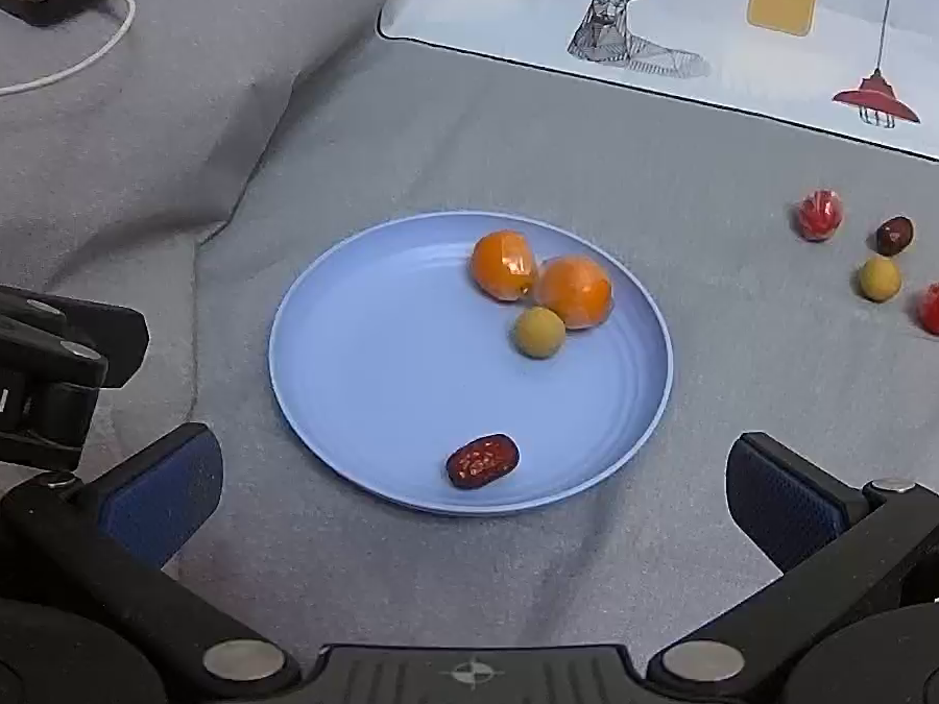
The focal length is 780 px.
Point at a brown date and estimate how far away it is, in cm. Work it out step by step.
Pixel: (479, 463)
Edges: (448, 478), (515, 444)
Span in pixels = √((515 - 448)² + (478 - 444)²) = 75 px
True span ≈ 3.4 cm
Depth = focal length × true span / span in pixels = 780 × 3.4 / 75 = 35.4 cm
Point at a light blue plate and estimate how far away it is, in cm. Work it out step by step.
Pixel: (391, 364)
Edges: (269, 363), (672, 363)
Span in pixels = 672 - 269 = 403 px
True span ≈ 19.9 cm
Depth = focal length × true span / span in pixels = 780 × 19.9 / 403 = 38.5 cm
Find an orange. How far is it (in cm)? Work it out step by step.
Pixel: (572, 284)
Edges: (545, 265), (607, 315)
Span in pixels = √((607 - 545)² + (315 - 265)²) = 80 px
True span ≈ 4.2 cm
Depth = focal length × true span / span in pixels = 780 × 4.2 / 80 = 41.0 cm
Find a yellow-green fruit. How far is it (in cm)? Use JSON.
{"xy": [536, 332], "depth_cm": 39.6}
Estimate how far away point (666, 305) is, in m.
0.441
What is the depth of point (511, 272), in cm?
42.2
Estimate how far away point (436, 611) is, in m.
0.302
